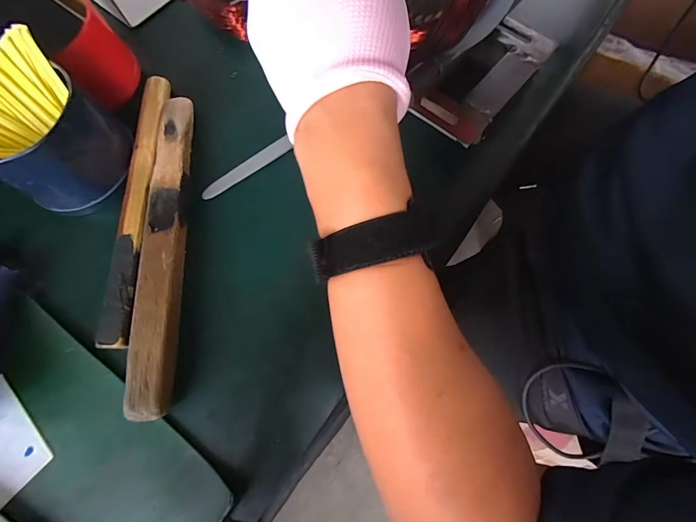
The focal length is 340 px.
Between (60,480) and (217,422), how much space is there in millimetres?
119

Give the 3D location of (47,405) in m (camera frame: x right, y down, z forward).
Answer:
(-0.226, 0.109, 0.253)

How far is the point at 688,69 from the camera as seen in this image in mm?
653

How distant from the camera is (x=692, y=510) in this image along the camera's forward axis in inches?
4.66

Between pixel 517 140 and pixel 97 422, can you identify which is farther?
pixel 517 140

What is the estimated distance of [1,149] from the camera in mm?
261

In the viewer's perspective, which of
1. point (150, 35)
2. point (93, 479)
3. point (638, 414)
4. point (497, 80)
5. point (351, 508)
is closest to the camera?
point (93, 479)

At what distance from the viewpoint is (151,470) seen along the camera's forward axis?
0.24m

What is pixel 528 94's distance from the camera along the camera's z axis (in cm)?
30.7

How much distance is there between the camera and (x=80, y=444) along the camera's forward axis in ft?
0.80

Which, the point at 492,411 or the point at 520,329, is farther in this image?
the point at 520,329

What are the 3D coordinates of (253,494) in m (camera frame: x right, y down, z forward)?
(-0.063, 0.156, 0.225)

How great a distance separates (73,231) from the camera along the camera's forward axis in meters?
0.30

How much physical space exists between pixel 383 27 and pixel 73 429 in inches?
13.09

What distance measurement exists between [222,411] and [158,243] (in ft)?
0.45

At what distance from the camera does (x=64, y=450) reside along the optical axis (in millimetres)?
245

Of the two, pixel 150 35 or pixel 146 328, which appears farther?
pixel 150 35

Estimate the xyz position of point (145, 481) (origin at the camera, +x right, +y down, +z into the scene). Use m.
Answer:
(-0.141, 0.153, 0.234)

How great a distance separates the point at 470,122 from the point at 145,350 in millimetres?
301

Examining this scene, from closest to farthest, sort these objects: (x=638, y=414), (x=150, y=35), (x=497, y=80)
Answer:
(x=497, y=80), (x=638, y=414), (x=150, y=35)

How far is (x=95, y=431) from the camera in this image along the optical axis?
0.25 meters

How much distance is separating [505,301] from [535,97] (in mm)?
211

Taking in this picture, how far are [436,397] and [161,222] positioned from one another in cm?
24.5
